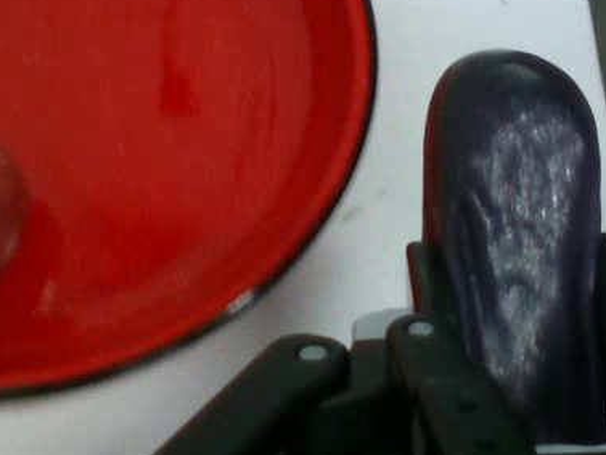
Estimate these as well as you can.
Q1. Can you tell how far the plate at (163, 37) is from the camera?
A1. Estimated at 15 inches.

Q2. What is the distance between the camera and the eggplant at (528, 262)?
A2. Approximately 7 inches.

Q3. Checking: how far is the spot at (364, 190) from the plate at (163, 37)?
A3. Close to 4 inches.

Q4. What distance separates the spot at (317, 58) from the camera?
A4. About 15 inches.

